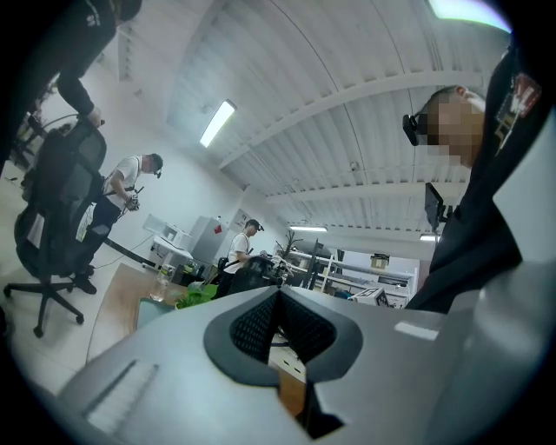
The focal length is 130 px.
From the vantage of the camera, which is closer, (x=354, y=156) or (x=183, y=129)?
(x=354, y=156)

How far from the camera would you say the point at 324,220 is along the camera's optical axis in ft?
11.793

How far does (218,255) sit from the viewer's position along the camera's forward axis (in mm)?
2862

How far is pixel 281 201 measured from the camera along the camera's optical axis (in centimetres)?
330.9

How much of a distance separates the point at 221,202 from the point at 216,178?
0.591m

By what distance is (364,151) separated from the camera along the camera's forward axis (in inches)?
57.55

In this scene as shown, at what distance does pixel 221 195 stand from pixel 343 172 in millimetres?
2708

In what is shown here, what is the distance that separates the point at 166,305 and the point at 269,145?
239.7 centimetres

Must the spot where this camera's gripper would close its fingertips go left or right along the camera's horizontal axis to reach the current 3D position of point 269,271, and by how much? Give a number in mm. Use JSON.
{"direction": "left", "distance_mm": 72}

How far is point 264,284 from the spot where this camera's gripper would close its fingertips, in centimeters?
110.5

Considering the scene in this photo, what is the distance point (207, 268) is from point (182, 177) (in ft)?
6.484

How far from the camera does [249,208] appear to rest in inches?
136.50

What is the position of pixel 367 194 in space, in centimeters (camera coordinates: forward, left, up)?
(189.6, -149.6, 46.1)

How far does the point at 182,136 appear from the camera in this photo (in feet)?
7.349

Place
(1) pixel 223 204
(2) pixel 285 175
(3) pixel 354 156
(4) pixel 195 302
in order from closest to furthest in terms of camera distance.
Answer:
(4) pixel 195 302 < (3) pixel 354 156 < (2) pixel 285 175 < (1) pixel 223 204

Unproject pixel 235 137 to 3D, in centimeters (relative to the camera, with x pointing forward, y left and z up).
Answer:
(214.1, 76.5, 157.8)

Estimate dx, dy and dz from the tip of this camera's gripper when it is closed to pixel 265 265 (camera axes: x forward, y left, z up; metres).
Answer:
(1.019, 0.110, -0.336)

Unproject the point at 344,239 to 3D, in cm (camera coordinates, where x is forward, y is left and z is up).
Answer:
(358.6, -199.4, -51.7)

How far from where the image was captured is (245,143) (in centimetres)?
215.3

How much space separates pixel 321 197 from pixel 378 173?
3.645 feet

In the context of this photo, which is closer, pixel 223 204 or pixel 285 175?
pixel 285 175

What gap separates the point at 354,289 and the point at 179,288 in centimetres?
445.7

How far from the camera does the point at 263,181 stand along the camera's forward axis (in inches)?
123.36

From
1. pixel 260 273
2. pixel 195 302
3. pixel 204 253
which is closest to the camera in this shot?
pixel 195 302

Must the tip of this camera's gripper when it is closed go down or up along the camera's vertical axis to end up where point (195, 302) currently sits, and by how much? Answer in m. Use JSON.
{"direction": "down", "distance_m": 0.247}

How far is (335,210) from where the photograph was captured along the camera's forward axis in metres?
2.969

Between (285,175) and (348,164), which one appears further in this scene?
(285,175)
